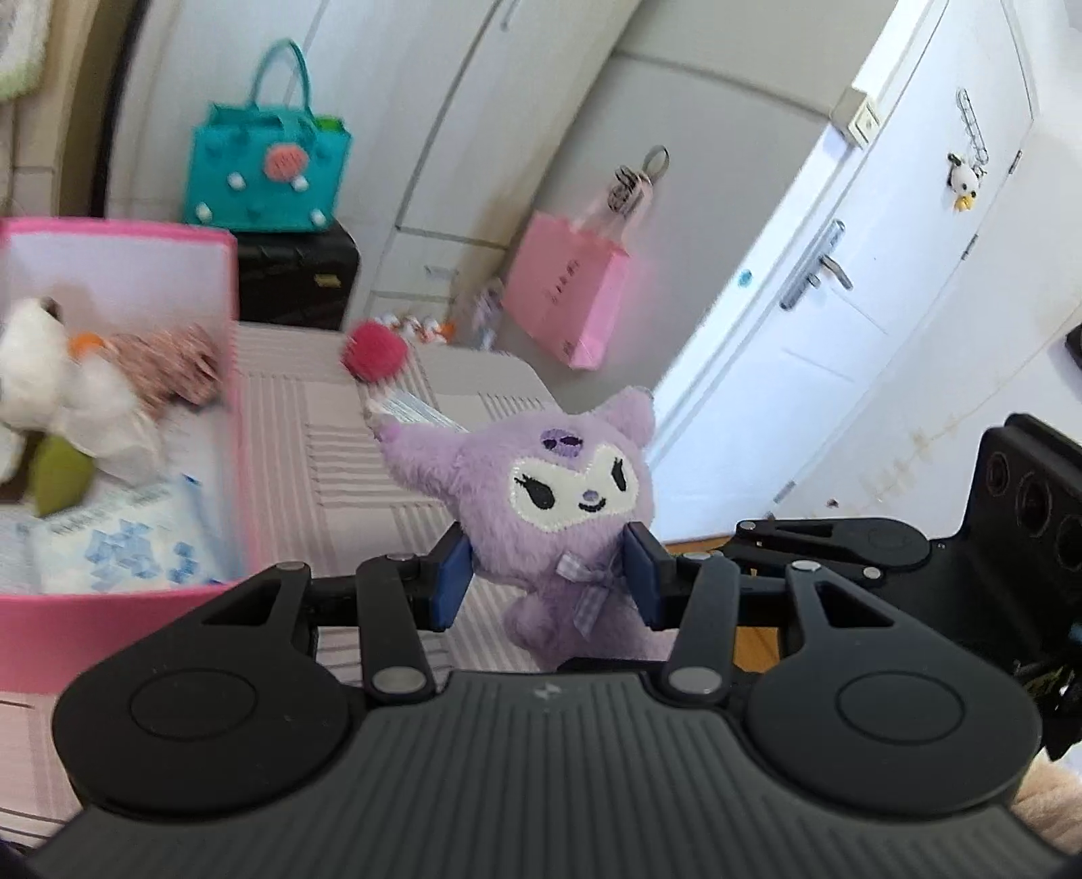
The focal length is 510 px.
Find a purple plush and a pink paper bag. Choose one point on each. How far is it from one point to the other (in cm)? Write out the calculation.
Purple plush: at (542, 492), depth ≈ 15.4 cm
Pink paper bag: at (569, 272), depth ≈ 106.4 cm
Gap across the image ≈ 34.0 cm
Depth gap = 106.4 - 15.4 = 91.0 cm
Total distance = sqrt(gap across the image^2 + depth gap^2) = sqrt(34.0^2 + 91.0^2) = 97.1 cm
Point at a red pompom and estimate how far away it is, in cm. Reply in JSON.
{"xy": [373, 355], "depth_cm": 42.5}
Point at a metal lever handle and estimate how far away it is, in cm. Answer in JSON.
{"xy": [824, 260], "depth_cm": 85.3}
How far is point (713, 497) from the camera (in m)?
1.424
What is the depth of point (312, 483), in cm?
32.3
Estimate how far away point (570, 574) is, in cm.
14.0
